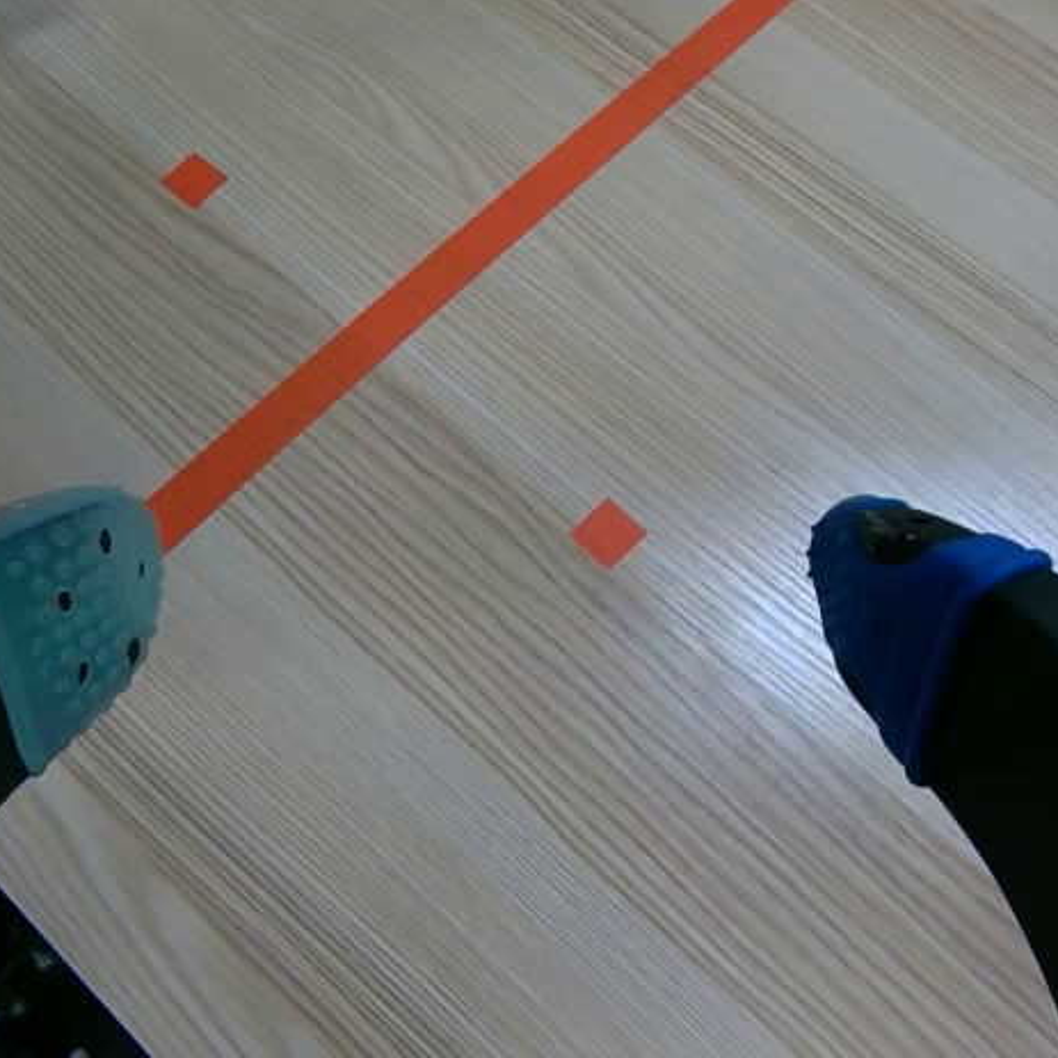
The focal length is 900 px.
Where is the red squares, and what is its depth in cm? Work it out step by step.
Position in the image: (606, 535)
Edges: (586, 514), (627, 555)
Size in pixels = √((627 - 586)² + (555 - 514)²) = 58 px
Physical size ≈ 2.0 cm
Distance = focal length · physical size / size in pixels = 900 · 2.0 / 58 = 31.0 cm
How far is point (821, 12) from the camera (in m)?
0.41
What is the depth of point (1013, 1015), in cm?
27.3
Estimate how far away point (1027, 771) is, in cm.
8.2
